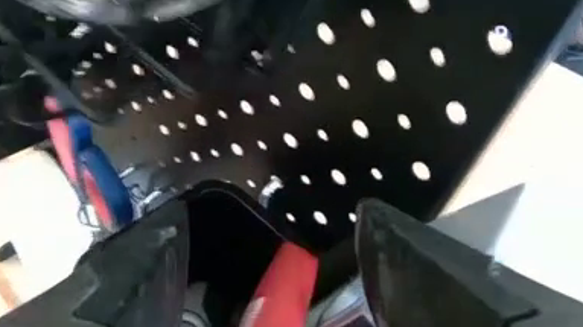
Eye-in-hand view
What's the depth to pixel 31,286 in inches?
16.6in
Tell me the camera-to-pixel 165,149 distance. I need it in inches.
9.9in
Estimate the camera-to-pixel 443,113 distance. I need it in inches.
6.4in
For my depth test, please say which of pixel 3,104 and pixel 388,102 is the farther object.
Pixel 3,104
